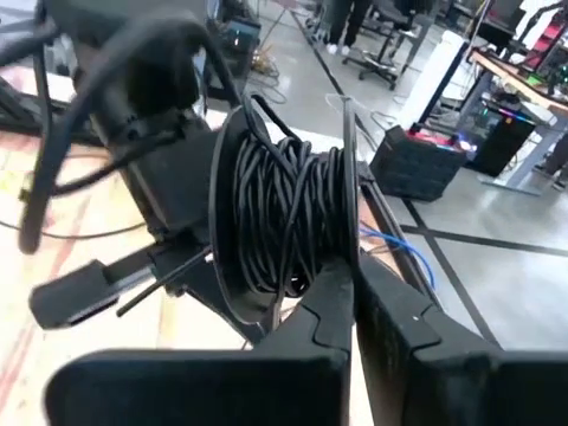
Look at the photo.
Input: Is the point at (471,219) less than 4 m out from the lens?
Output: Yes.
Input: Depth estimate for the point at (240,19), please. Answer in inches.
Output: 93.3
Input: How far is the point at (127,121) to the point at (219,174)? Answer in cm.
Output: 7.4
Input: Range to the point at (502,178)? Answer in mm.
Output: 3174
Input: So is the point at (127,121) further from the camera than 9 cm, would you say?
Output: Yes.
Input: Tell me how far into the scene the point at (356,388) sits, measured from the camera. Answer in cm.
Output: 37.4
